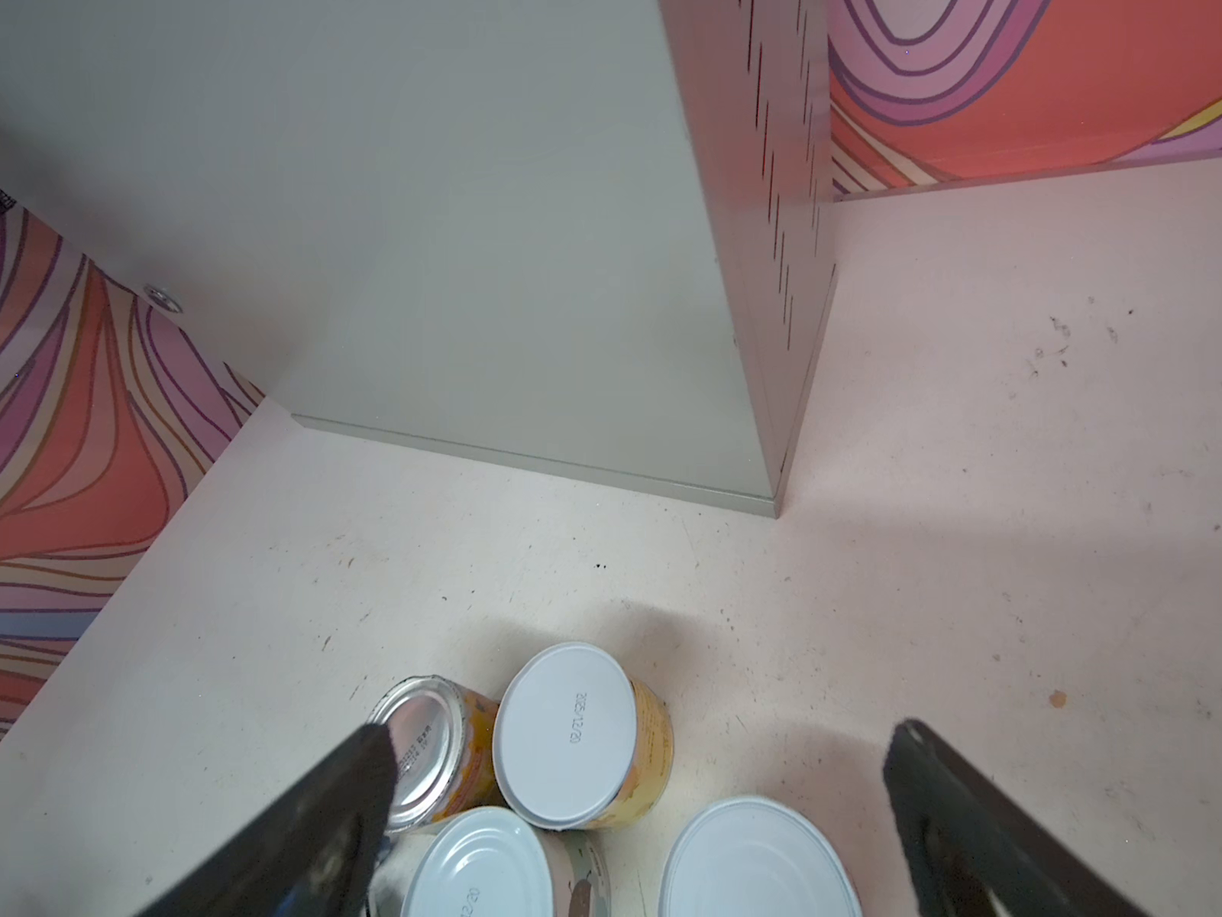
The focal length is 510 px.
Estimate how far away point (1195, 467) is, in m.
0.269
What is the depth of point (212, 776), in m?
0.372
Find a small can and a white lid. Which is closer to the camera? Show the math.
Small can: at (437, 717), depth: about 25.5 cm
White lid: at (753, 861), depth: about 19.5 cm
Compare the depths: 19.5 < 25.5
Answer: white lid
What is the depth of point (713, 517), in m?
0.346
